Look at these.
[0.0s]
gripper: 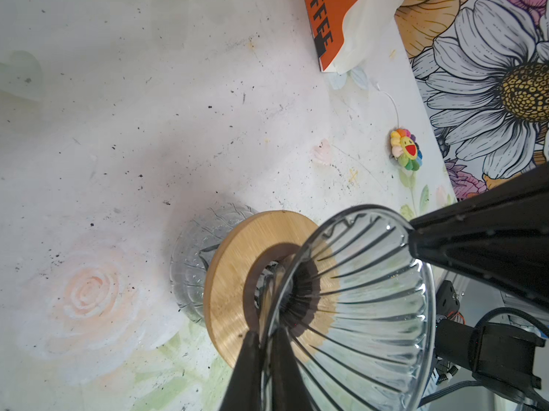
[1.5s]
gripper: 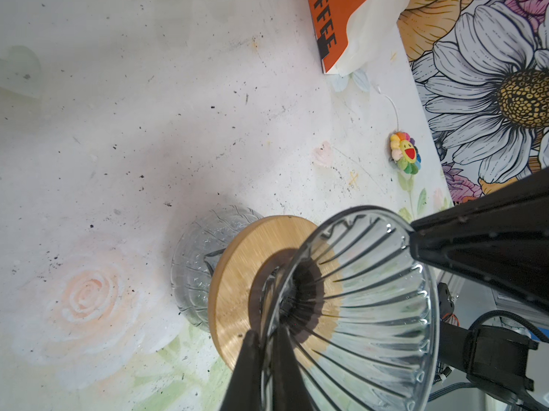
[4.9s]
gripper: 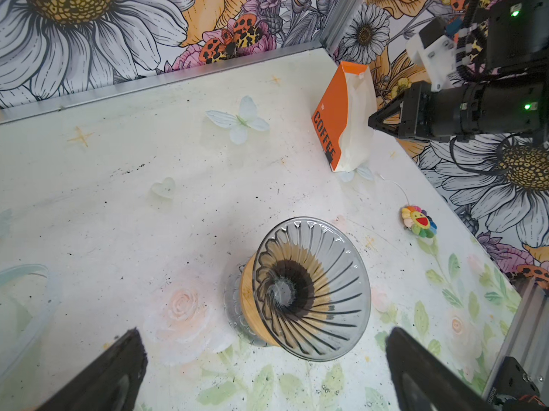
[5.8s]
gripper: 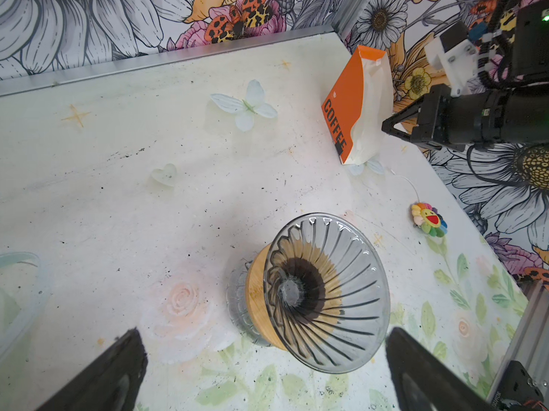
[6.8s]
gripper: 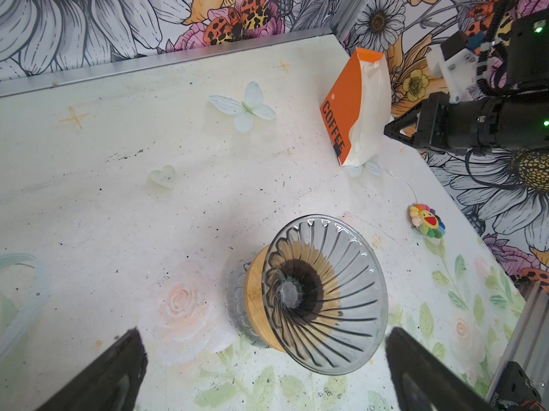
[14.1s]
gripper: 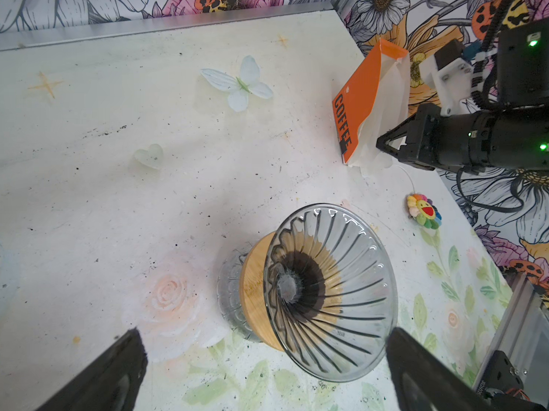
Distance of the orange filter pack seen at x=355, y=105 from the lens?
About 41 cm.
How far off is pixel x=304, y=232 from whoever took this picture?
About 20 cm.
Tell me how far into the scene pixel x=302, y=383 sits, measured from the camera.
About 31 cm.
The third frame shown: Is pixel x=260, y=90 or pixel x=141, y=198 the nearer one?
Pixel x=141, y=198.
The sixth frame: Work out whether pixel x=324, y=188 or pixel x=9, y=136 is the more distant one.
Pixel x=324, y=188.
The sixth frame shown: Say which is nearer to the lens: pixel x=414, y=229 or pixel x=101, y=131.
Pixel x=101, y=131.
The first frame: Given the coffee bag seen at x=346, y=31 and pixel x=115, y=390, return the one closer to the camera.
Pixel x=115, y=390.
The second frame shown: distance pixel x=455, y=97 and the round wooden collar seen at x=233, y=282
About 59 cm.
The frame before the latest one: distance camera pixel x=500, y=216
About 58 cm.
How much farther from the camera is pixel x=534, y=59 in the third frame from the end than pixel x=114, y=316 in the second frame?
5 cm.
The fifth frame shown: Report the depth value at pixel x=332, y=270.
About 24 cm.
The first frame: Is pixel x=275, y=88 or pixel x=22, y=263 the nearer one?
Pixel x=22, y=263.
